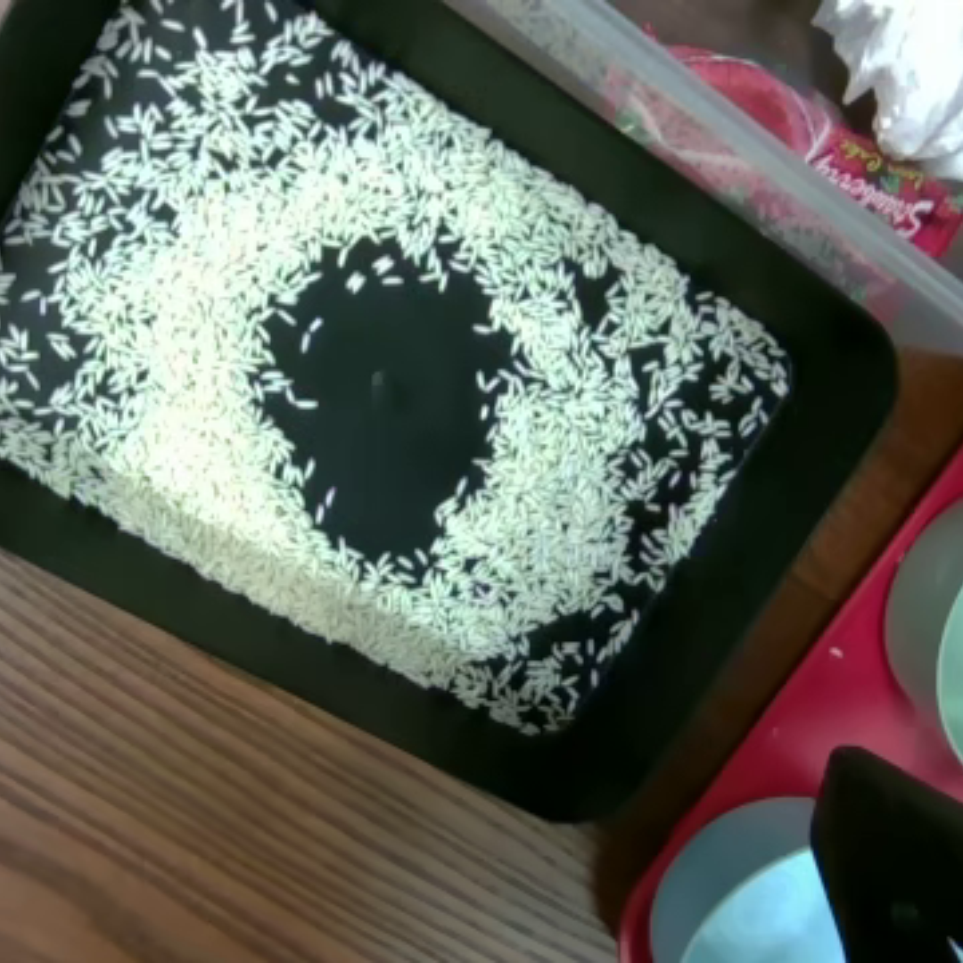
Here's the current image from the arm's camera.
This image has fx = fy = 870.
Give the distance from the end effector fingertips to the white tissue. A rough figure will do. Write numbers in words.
Two hundred sixty-seven millimetres.

